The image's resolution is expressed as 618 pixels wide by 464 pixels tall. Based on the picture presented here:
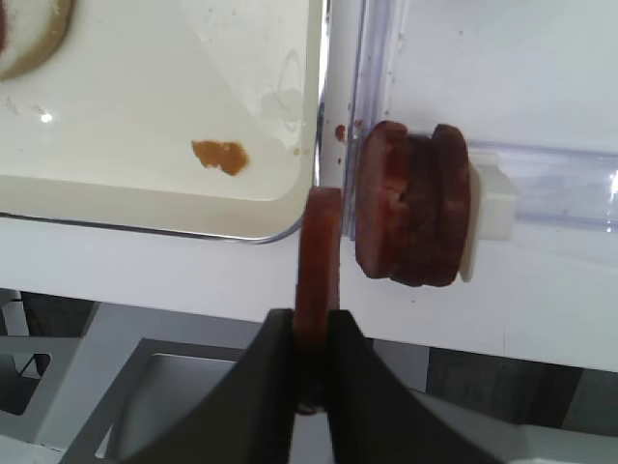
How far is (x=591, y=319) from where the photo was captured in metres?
0.23

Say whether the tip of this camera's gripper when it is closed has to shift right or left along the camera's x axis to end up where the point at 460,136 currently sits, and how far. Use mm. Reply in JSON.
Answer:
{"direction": "right", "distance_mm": 53}

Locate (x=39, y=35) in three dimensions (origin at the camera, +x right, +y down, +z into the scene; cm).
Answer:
(-10.9, -7.3, 19.1)

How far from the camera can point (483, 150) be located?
0.20m

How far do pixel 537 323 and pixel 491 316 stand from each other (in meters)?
0.02

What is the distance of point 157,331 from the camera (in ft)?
1.70

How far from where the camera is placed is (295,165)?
0.698 feet

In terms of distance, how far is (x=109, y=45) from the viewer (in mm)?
201

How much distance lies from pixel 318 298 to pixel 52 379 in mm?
463

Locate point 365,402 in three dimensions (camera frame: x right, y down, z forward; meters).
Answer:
(0.009, 0.030, 0.076)

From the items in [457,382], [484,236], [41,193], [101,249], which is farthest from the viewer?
[457,382]

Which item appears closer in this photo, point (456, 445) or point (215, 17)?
point (456, 445)

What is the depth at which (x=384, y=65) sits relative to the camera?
7.60 inches

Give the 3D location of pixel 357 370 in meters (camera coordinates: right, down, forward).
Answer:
(0.008, 0.028, 0.087)

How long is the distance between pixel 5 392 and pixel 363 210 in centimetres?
44.5

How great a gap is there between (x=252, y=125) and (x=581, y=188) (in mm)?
145

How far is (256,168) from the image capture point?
21.5cm

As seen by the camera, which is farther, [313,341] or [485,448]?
[485,448]

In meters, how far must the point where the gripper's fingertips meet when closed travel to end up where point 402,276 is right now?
0.06

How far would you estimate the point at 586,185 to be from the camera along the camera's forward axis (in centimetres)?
20.3

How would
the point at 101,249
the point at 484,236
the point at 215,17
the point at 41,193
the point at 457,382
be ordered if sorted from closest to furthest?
1. the point at 484,236
2. the point at 215,17
3. the point at 41,193
4. the point at 101,249
5. the point at 457,382

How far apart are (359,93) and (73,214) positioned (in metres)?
0.14

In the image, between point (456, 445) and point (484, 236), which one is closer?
point (456, 445)

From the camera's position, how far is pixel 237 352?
49.2 centimetres

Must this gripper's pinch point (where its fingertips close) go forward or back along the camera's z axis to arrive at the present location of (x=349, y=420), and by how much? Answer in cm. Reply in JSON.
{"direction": "back", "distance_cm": 4.4}

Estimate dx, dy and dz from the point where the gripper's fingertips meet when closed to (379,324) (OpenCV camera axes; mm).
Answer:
(36, 23, 126)

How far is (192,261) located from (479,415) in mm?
196
